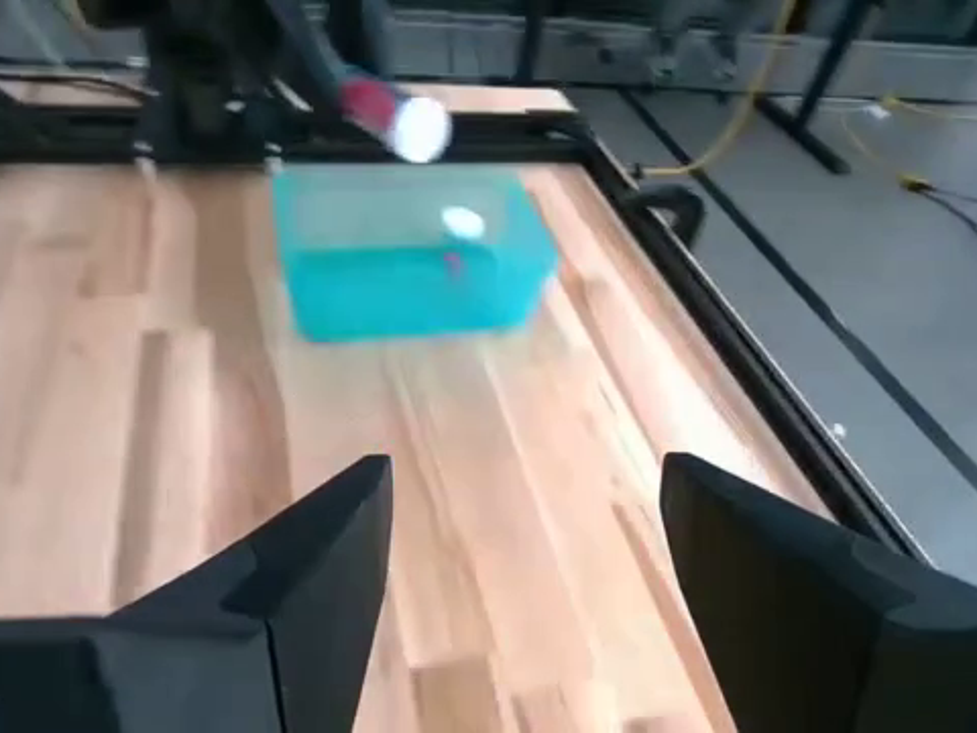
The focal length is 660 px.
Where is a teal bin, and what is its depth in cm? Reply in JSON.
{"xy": [410, 253], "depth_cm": 42.1}
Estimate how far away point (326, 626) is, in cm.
7.2
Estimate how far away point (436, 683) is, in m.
0.296
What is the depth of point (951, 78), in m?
3.844
